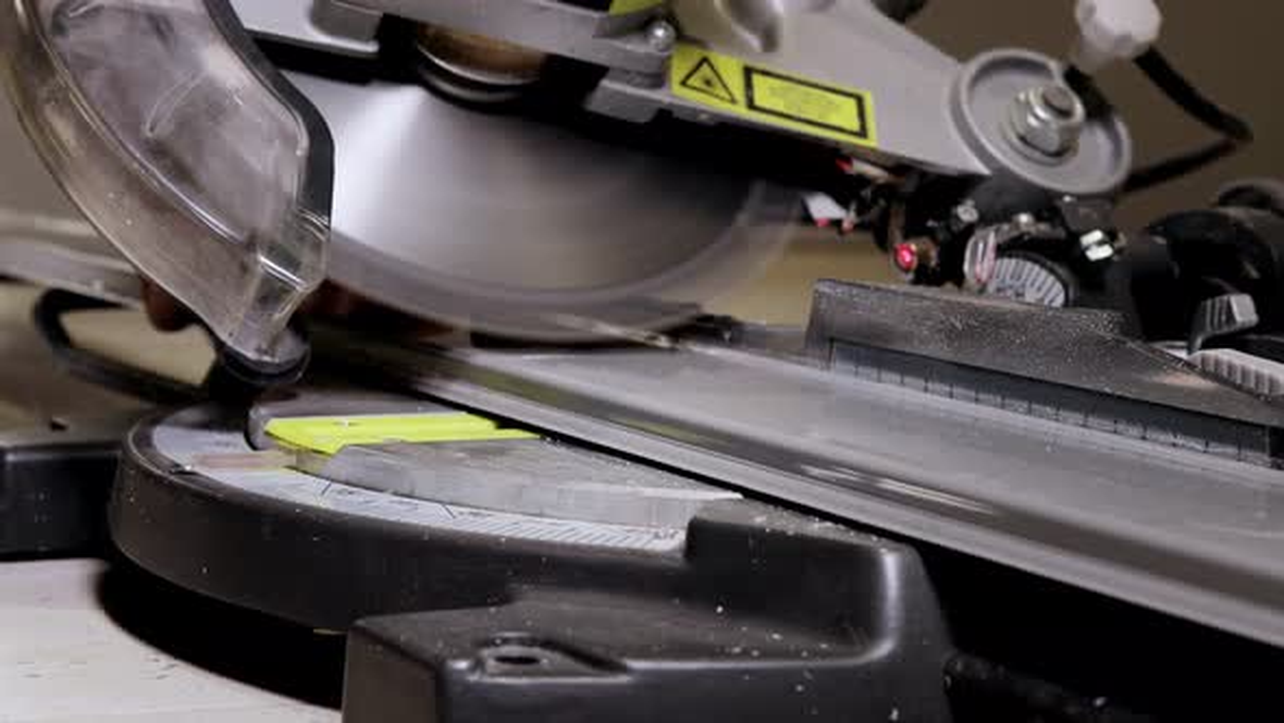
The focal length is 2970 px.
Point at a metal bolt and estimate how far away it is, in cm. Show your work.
Position in the image: (1047, 120)
Edge pixels: (1010, 131), (1087, 112)
Apparent size = √((1087 - 1010)² + (131 - 112)²) = 79 px
True size ≈ 3.2 cm
Distance = focal length × true size / apparent size = 2970 × 3.2 / 79 = 120.3 cm
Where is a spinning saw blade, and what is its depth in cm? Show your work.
Position in the image: (532, 218)
Edge pixels: (336, 184), (771, 258)
Apparent size = √((771 - 336)² + (258 - 184)²) = 441 px
True size ≈ 16.0 cm
Distance = focal length × true size / apparent size = 2970 × 16.0 / 441 = 107.8 cm
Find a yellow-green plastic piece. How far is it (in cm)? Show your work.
Position in the image: (386, 430)
Edge pixels: (268, 432), (536, 434)
Apparent size = √((536 - 268)² + (434 - 432)²) = 268 px
True size ≈ 8.5 cm
Distance = focal length × true size / apparent size = 2970 × 8.5 / 268 = 94.2 cm
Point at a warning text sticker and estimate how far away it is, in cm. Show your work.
Position in the image: (773, 96)
Edge pixels: (671, 66), (873, 125)
Apparent size = √((873 - 671)² + (125 - 66)²) = 210 px
True size ≈ 8.0 cm
Distance = focal length × true size / apparent size = 2970 × 8.0 / 210 = 113.1 cm
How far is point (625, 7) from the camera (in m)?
1.039
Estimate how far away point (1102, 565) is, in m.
0.762
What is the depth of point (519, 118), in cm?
107.8
